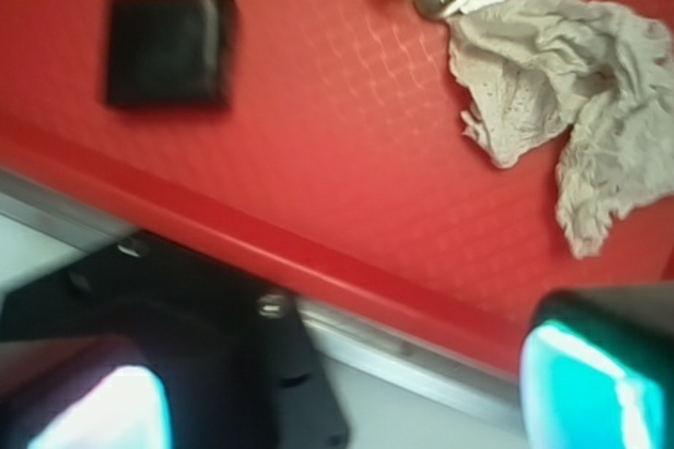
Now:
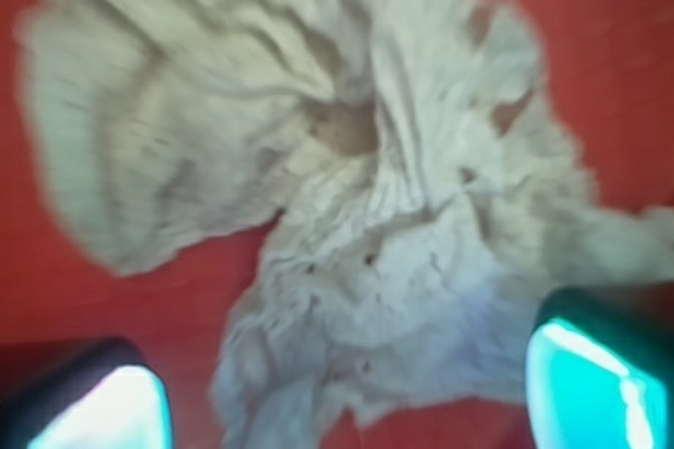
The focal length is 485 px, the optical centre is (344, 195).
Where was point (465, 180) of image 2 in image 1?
[653, 89]
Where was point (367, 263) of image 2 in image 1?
[616, 134]
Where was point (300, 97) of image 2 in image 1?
[576, 73]
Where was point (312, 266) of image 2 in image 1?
[592, 142]
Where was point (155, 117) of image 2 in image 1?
[516, 94]
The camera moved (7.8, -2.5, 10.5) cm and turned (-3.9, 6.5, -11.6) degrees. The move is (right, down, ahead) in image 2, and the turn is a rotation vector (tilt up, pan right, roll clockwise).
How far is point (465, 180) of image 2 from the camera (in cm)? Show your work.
In image 1: (653, 89)
Lens distortion: too large to triangulate
Depth by eye ≈ 6.6 cm
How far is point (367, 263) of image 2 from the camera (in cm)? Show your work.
In image 1: (616, 134)
Lens distortion: small
With the camera's turn undone = (616, 134) rotated by (3.9, -6.5, 11.6) degrees = (559, 153)
Disparity in x = 559 − 367 = 192 px
Pixels from centre = 559 − 344 = 215 px
Depth = (focal length × move right − pixels from centre × move ahead) ÷ disparity = (485 × 7.8 − 215 × 10.5) ÷ 192 = (3783 − 2257.5) ÷ 192 = 1525.5 ÷ 192 = 7.9 cm
